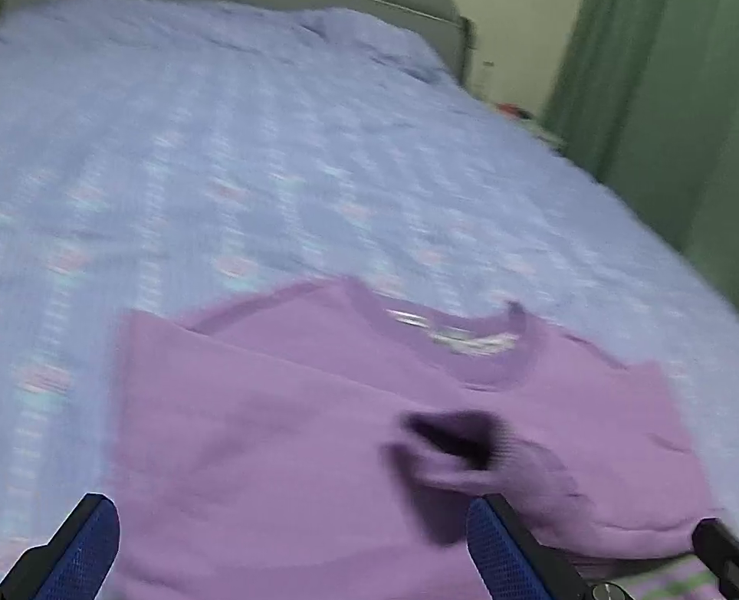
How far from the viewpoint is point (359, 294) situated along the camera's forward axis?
0.920 feet

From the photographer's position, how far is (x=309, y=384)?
0.22 metres

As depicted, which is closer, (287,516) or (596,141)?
(287,516)

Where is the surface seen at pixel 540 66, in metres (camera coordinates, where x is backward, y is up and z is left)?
(-2.097, 1.205, -0.904)

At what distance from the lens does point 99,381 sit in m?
0.18

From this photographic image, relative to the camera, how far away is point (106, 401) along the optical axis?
17.7 centimetres

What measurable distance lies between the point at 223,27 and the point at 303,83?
0.58 meters

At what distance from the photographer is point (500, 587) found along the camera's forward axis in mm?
85

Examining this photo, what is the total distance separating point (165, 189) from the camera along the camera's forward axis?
0.32 metres

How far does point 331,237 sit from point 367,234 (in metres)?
0.03

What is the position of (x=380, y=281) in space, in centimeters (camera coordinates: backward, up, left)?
(-30.9, 1.2, -0.7)

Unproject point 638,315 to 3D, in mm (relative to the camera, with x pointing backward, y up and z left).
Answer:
(-432, -5, -279)

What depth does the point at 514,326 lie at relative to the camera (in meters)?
0.33

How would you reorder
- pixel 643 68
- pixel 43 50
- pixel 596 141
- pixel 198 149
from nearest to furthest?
pixel 198 149 < pixel 43 50 < pixel 643 68 < pixel 596 141

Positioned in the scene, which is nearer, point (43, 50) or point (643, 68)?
point (43, 50)

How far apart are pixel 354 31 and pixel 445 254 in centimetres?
111.2

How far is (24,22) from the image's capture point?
0.95 meters

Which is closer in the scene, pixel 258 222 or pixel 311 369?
pixel 311 369

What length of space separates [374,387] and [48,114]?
46.4 cm

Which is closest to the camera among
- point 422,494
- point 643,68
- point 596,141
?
point 422,494

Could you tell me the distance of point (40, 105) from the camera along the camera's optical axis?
427mm

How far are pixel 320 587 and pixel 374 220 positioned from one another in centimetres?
28.2

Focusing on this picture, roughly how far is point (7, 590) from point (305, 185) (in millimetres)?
362
